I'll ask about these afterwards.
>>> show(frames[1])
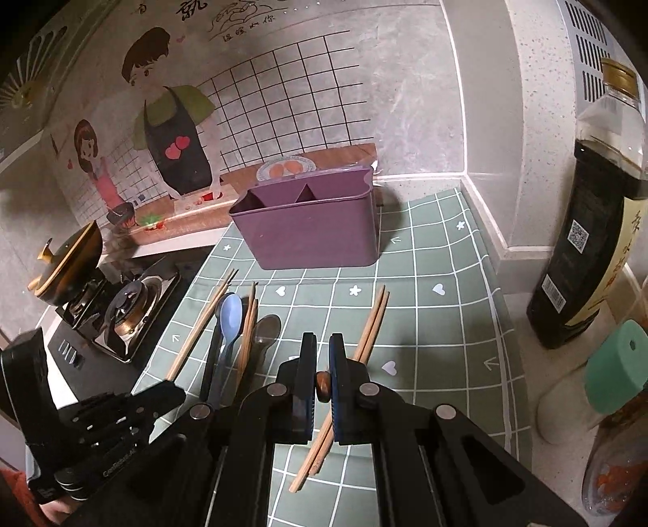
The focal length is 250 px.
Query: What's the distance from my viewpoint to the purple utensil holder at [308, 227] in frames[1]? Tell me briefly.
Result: Roughly 30.1 cm.
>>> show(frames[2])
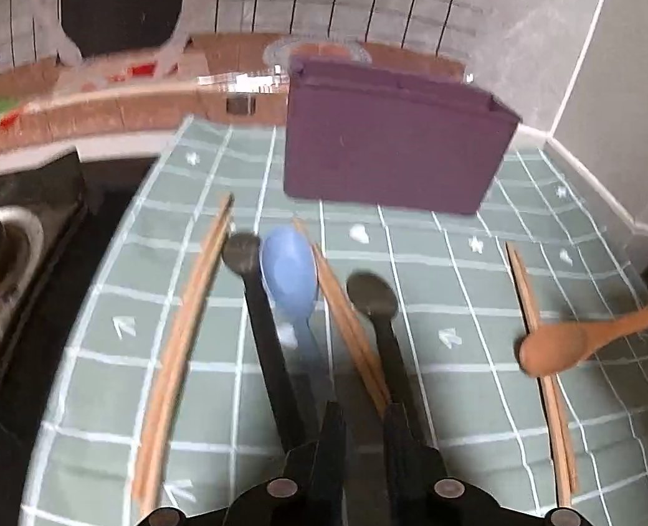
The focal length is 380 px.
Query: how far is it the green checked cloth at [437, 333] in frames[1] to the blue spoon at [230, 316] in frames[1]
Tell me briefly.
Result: roughly 24.7 cm
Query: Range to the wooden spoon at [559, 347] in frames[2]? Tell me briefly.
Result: About 19.6 cm from the camera.
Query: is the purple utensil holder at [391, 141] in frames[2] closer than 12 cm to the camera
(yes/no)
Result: No
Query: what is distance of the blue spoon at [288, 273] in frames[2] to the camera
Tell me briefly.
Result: Roughly 23.6 cm from the viewpoint.
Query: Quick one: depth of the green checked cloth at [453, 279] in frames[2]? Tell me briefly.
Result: About 26.8 cm from the camera.
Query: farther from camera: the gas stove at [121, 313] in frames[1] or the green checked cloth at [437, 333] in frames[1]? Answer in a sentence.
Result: The gas stove lies farther out.
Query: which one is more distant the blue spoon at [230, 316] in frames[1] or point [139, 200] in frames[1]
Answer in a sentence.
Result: That would be point [139, 200] in frames[1].
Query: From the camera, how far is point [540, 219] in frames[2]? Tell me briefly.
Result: Close to 35.1 cm.
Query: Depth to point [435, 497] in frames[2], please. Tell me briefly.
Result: Somewhere near 7.0 cm.
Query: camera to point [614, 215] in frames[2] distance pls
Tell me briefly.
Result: Depth: 30.7 cm.
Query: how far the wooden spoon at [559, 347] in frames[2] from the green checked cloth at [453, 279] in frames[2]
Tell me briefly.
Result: Looks like 9.4 cm.
